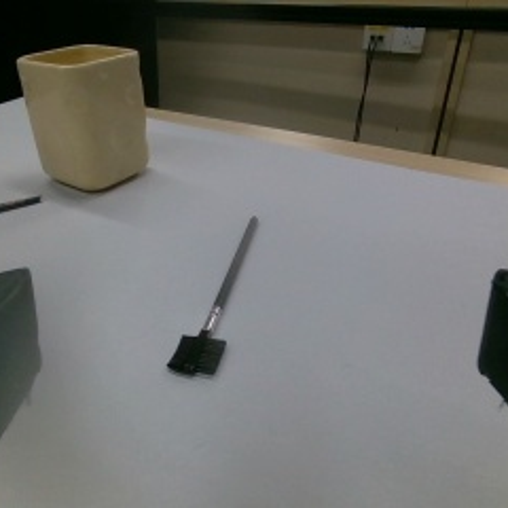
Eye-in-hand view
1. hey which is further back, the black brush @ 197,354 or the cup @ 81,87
the cup
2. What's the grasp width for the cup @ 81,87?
3.8 inches
